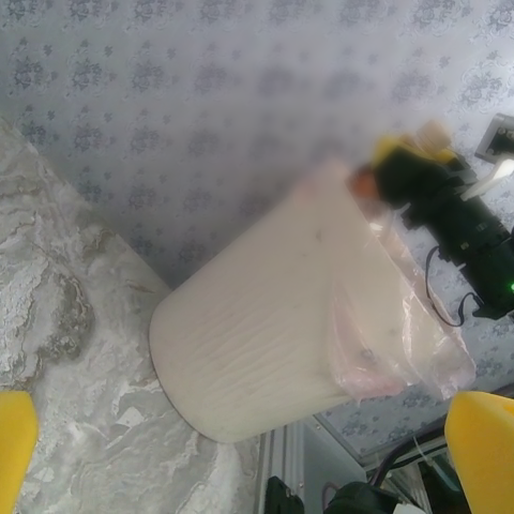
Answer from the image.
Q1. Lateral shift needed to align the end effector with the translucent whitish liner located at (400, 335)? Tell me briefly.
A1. Should be 0.143 meters to the right.

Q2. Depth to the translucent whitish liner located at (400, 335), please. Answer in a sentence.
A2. I'd estimate 0.372 meters.

